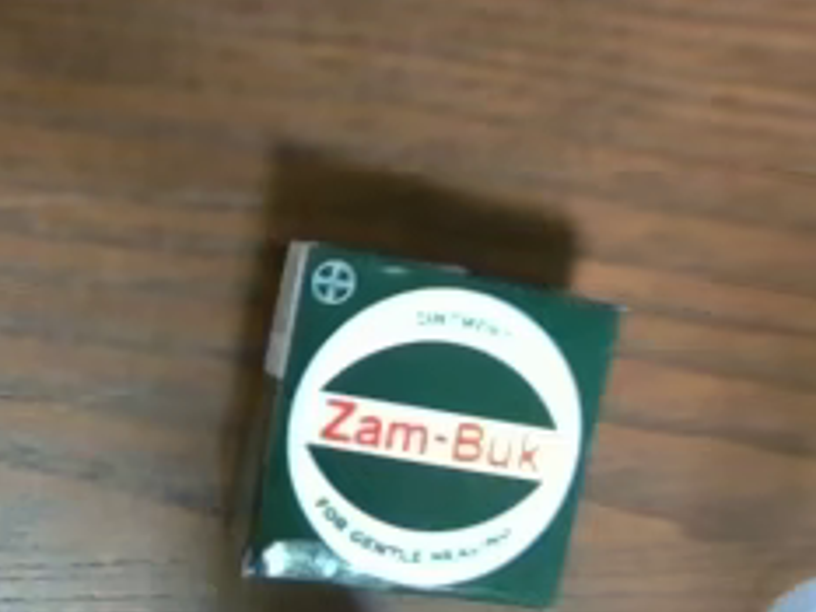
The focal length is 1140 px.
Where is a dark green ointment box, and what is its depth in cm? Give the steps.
Location: (439, 365)
Endpoints: (397, 587), (455, 270)
Apparent size = √((455 - 397)² + (587 - 270)²) = 322 px
True size ≈ 5.9 cm
Depth = focal length × true size / apparent size = 1140 × 5.9 / 322 = 20.9 cm
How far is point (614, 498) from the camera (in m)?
0.247
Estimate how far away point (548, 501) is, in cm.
21.5
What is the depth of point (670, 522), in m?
0.250
